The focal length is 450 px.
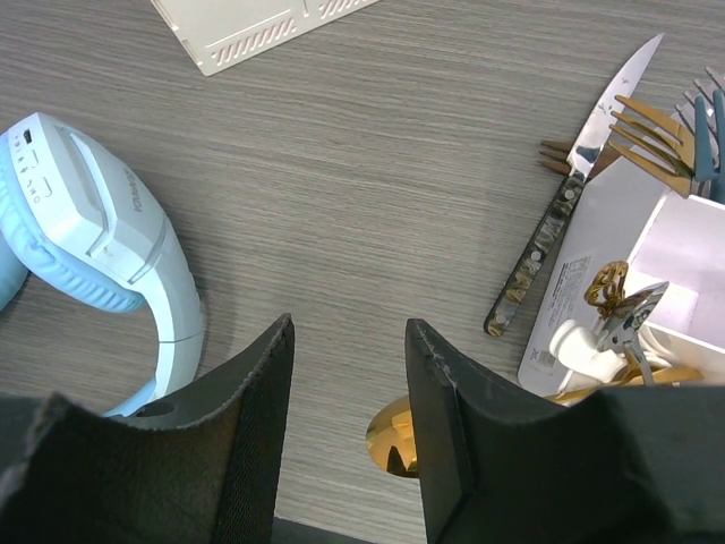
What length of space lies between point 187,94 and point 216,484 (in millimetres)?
314

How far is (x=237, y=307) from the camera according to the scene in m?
0.293

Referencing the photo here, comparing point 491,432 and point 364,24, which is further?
point 364,24

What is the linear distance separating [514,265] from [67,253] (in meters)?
0.253

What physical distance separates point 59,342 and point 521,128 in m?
0.343

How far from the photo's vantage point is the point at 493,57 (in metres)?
0.306

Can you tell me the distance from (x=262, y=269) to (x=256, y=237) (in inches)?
0.86

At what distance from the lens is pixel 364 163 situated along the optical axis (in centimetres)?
30.1

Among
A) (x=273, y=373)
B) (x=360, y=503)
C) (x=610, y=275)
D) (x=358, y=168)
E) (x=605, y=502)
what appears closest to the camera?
(x=605, y=502)

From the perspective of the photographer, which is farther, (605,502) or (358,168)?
(358,168)

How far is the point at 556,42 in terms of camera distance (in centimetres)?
30.5

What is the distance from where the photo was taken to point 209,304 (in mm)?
295

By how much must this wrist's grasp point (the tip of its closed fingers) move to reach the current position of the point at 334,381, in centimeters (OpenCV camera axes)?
(-1.5, 5.0, 13.5)

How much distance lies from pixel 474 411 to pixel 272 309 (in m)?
0.236

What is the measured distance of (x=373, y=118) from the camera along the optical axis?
0.305 meters

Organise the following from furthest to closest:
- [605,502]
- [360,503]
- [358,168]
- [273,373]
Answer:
[358,168] → [360,503] → [273,373] → [605,502]

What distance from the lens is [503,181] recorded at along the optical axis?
0.968 feet

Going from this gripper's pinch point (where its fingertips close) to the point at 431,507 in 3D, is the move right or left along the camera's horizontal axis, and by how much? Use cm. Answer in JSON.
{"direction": "right", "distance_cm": 1.8}

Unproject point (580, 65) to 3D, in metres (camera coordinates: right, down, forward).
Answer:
(0.149, -0.144, 0.302)

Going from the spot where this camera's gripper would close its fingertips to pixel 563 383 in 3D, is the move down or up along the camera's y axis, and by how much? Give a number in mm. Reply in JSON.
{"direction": "down", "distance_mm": 32}

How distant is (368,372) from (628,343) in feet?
0.496

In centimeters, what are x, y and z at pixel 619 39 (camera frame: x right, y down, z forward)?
(17.6, -16.2, 30.3)

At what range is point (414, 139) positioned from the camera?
0.989ft

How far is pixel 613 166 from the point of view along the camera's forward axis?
0.249 metres

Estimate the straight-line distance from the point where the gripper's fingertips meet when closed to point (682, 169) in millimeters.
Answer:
135

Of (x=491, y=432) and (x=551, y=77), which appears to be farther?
(x=551, y=77)

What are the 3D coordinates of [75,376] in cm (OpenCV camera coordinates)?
(-19.2, 6.8, 29.2)
